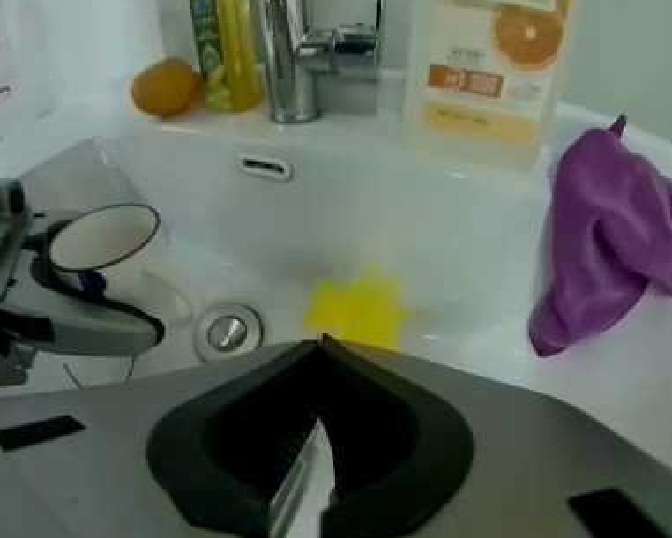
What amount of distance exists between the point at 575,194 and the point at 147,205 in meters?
0.425

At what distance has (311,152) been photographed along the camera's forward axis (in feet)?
0.570

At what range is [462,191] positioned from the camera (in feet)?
0.488

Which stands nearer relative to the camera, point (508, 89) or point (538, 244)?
point (508, 89)

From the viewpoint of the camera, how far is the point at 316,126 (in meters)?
0.196

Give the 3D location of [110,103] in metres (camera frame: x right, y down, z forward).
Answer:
(-0.410, -0.275, 0.325)

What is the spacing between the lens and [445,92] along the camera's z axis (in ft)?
0.406

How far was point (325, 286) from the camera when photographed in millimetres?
239

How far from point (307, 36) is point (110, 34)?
469 mm

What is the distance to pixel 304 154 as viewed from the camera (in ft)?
0.577

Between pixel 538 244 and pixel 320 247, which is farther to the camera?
pixel 320 247

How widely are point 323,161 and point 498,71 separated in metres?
0.123

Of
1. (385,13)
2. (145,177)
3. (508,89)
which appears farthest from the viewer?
(145,177)

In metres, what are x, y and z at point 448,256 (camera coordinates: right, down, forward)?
(0.077, -0.007, 0.175)

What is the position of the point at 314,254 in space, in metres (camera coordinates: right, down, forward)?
(-0.018, -0.012, 0.224)

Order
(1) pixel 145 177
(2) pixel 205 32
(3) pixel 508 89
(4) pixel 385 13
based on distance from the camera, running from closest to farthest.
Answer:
(3) pixel 508 89, (4) pixel 385 13, (2) pixel 205 32, (1) pixel 145 177

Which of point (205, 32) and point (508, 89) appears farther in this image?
point (205, 32)

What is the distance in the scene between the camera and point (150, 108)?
209 mm

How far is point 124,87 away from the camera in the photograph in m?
0.315

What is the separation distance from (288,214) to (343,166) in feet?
0.214

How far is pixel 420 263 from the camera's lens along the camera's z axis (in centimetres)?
18.8

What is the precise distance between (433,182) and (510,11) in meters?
0.106

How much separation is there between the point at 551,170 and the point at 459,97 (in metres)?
0.082
